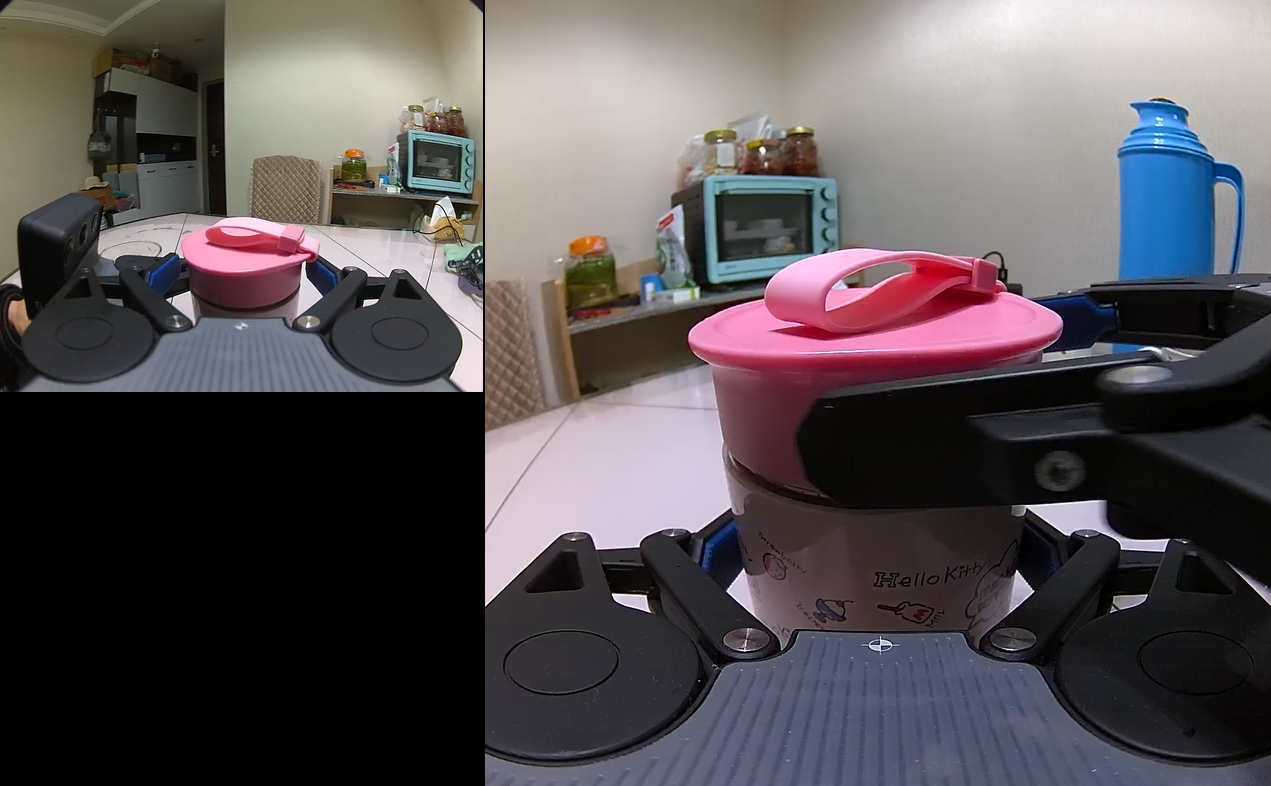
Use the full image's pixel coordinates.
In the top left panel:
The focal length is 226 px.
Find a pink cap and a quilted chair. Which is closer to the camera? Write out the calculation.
Pink cap: at (244, 271), depth ~ 11.0 cm
Quilted chair: at (285, 188), depth ~ 128.7 cm
Comparison: 11.0 < 128.7
Closer to the camera: pink cap
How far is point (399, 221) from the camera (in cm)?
108.6
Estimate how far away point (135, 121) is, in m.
2.19
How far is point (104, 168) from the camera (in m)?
2.28
